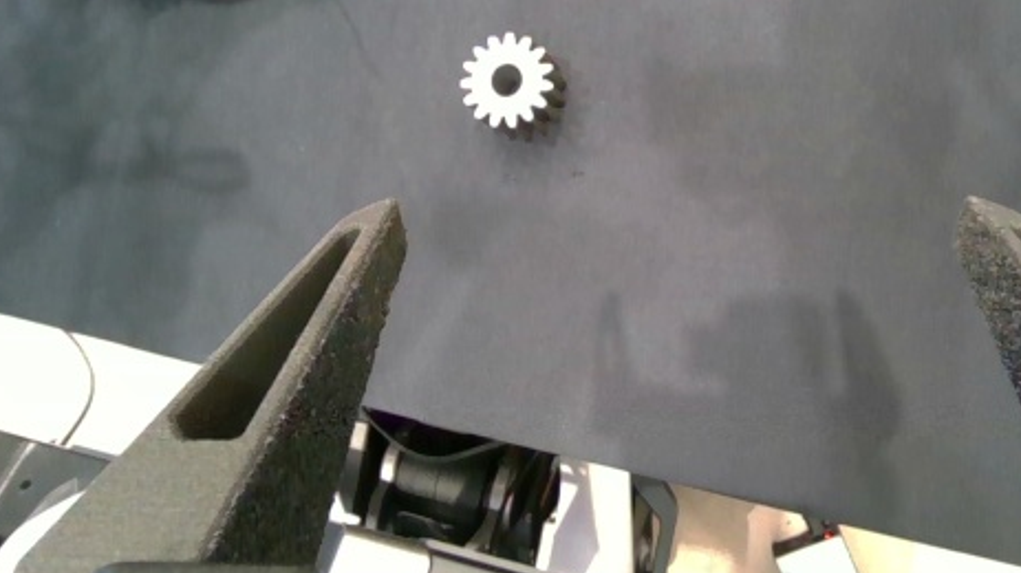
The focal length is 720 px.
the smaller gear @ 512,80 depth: 32.0 cm
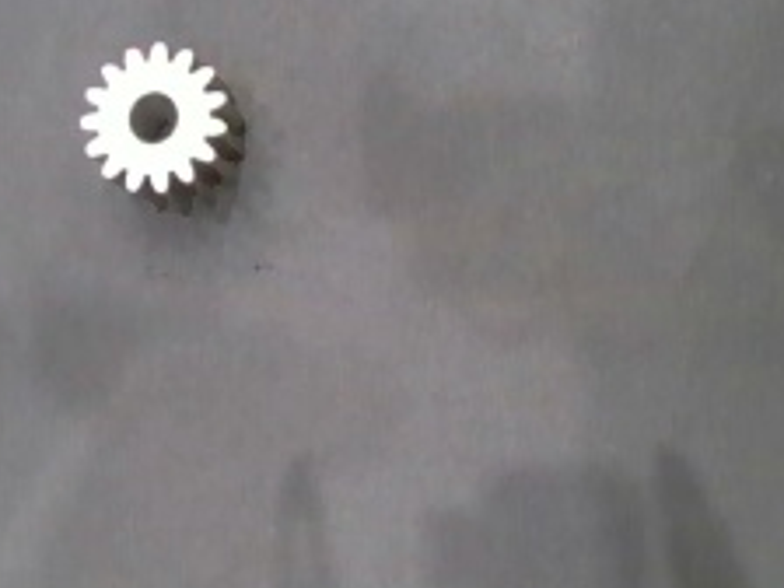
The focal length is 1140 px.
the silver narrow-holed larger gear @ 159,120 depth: 32.7 cm
